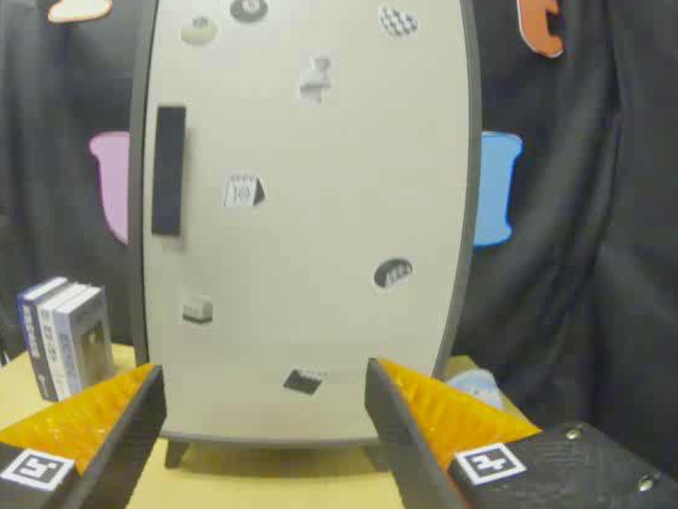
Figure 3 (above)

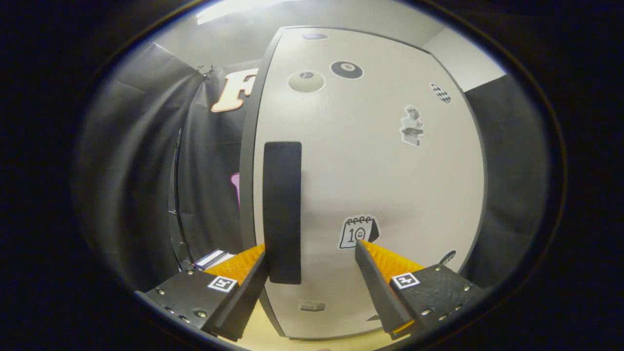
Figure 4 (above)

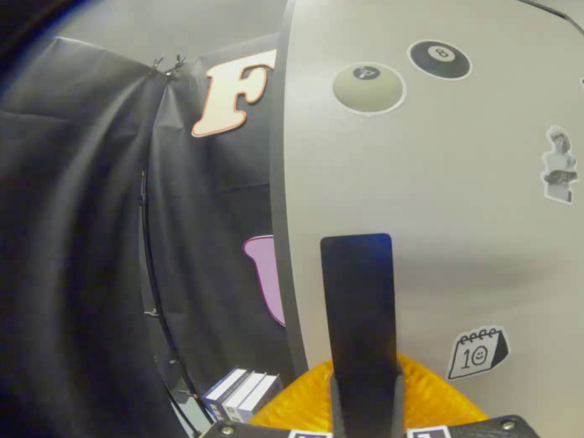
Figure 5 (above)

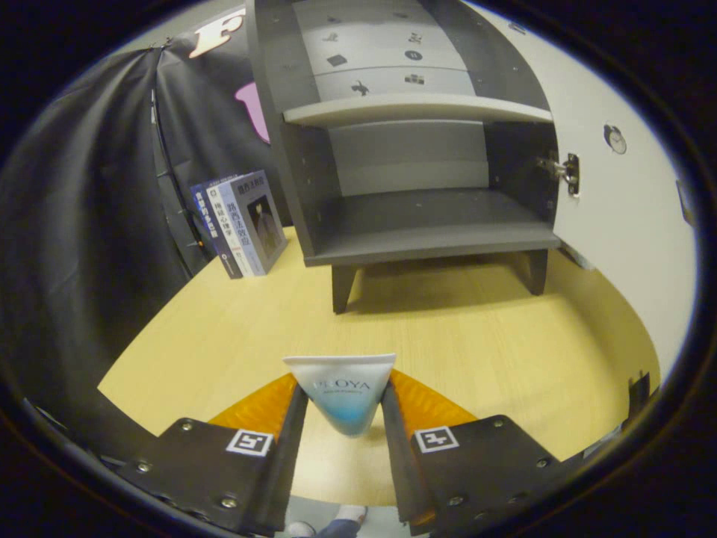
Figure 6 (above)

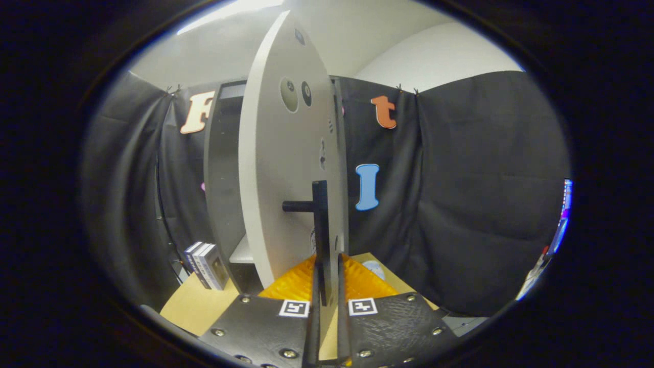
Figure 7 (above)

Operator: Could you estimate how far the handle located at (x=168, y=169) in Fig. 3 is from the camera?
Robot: 14.1 inches.
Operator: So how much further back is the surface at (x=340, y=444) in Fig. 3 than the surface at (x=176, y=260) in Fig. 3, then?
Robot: Something like 5.2 inches.
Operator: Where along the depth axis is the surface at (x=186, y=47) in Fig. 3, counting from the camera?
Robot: Around 13.7 inches.
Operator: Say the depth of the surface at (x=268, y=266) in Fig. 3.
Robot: The depth is 17.1 inches.
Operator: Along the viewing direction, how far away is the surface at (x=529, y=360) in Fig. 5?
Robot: The depth is 4.7 inches.
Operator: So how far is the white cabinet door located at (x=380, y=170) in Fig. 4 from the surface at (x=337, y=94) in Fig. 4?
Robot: Roughly 4.3 inches.
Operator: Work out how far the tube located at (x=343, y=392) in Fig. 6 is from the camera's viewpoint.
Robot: The camera is 4.5 inches from the tube located at (x=343, y=392) in Fig. 6.
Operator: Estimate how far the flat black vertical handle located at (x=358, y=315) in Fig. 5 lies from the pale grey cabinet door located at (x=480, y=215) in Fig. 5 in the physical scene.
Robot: I get 4.1 inches.
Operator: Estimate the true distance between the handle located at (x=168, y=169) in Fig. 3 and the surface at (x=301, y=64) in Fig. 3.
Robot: It comes to 7.3 inches.
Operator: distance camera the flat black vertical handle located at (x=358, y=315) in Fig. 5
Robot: The flat black vertical handle located at (x=358, y=315) in Fig. 5 sits about 4.8 inches away.
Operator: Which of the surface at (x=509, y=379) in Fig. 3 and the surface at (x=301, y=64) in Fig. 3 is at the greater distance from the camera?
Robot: The farther one is the surface at (x=509, y=379) in Fig. 3.
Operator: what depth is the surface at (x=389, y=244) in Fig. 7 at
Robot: It's about 45.1 inches away.
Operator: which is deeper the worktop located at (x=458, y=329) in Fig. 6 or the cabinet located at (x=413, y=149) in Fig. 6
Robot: Probably the cabinet.
